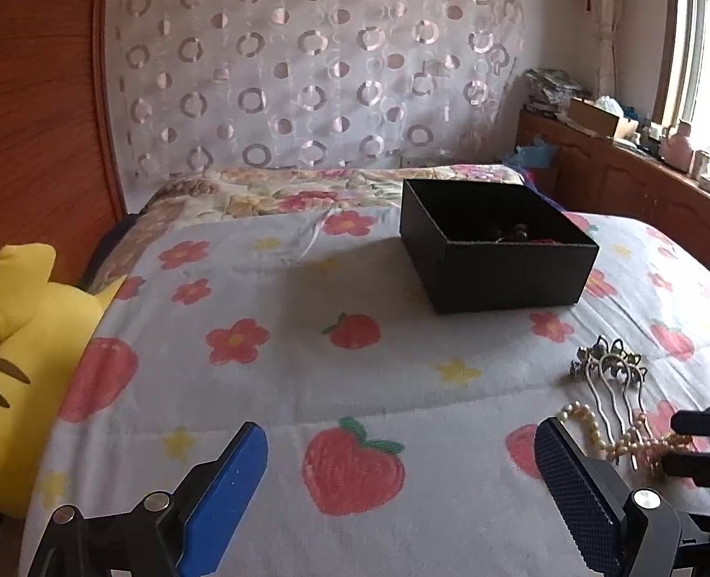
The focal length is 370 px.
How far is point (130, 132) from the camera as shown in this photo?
66.80 inches

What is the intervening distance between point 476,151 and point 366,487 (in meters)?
2.265

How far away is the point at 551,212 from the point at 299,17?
1.916m

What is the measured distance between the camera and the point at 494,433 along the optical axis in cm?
17.3

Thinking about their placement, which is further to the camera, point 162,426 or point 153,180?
point 153,180

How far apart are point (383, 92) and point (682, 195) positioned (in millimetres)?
1577

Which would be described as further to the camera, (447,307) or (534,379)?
(447,307)

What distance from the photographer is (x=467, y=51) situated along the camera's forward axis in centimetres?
173.0

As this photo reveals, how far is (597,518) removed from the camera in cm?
5.6

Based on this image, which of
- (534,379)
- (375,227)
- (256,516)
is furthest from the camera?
(375,227)

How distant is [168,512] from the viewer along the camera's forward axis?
0.206 feet

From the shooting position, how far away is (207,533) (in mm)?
65

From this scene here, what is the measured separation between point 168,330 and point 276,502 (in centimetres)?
15.7

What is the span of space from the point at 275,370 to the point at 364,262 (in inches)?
5.31

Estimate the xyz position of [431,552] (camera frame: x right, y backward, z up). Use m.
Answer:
(0.029, -0.124, -0.110)

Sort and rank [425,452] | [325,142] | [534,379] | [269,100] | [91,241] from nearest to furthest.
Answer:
[425,452] < [534,379] < [91,241] < [269,100] < [325,142]

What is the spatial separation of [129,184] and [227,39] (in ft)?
3.226

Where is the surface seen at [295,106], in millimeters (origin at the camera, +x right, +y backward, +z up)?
(-348, -1833, 994)

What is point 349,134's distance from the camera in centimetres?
197.9

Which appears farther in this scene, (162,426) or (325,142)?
(325,142)

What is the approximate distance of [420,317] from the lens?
25.2 cm

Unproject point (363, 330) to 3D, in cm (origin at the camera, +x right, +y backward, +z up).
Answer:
(0.5, -24.4, -2.7)

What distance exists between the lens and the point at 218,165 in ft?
6.364
